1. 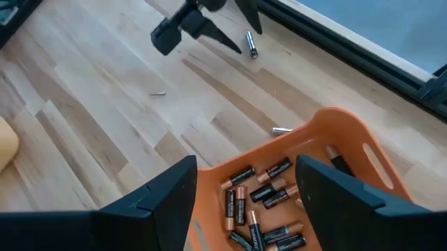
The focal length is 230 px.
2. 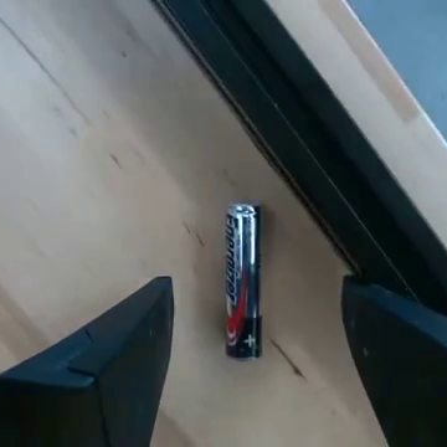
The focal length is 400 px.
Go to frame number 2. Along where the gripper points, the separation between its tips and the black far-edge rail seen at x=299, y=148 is 1.0 cm.
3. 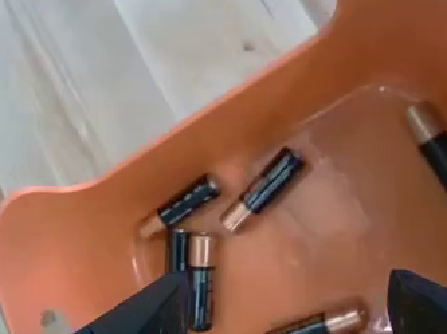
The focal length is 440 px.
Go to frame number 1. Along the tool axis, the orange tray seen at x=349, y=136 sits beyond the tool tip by 12.9 cm.
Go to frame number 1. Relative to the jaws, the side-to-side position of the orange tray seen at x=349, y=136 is 12.1 cm to the right.
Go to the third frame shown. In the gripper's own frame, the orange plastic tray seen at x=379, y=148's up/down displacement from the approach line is 1.4 cm up.
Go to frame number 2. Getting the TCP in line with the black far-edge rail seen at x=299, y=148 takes 0.9 cm to the right and 3.7 cm up.
